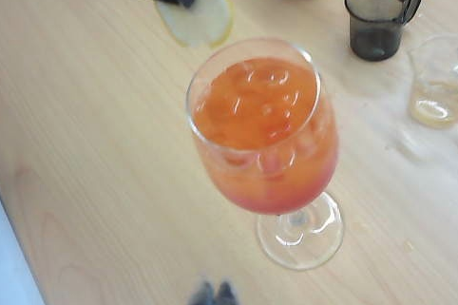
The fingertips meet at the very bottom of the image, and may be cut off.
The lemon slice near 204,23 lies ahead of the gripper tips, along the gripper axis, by 13.2 centimeters.
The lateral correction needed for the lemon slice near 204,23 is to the left.
